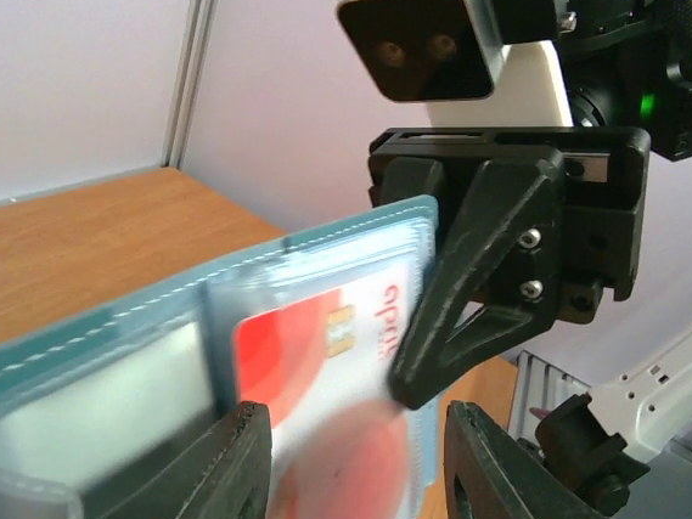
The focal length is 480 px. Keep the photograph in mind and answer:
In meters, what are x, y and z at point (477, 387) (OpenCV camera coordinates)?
(0.184, 0.179, 0.662)

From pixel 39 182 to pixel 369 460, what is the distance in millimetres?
745

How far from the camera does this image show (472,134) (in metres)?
0.176

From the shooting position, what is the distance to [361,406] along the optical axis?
121 millimetres

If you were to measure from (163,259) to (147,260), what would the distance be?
0.069 ft

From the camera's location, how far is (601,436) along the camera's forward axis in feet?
1.384

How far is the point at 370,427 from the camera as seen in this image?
124 millimetres

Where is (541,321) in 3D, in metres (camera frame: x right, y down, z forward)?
(0.069, 0.022, 0.166)

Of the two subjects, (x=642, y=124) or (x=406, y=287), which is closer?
(x=406, y=287)

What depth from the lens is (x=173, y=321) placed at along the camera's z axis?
0.292 feet

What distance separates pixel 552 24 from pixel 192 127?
84.3 centimetres

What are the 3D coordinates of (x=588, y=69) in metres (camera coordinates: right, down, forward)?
(0.109, -0.086, 0.211)

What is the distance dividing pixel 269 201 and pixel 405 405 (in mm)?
761

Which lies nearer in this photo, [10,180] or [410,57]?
[410,57]

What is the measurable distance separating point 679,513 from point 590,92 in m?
0.625

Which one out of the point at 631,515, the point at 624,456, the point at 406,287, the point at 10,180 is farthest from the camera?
the point at 10,180

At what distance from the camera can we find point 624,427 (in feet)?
1.331

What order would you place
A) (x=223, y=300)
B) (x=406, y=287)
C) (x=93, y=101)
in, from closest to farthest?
(x=223, y=300), (x=406, y=287), (x=93, y=101)

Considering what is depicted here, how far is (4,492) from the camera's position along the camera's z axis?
0.070m

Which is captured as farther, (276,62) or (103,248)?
(276,62)

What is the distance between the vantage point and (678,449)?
0.692 meters

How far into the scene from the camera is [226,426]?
8.1 cm

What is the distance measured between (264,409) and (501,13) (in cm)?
12.0
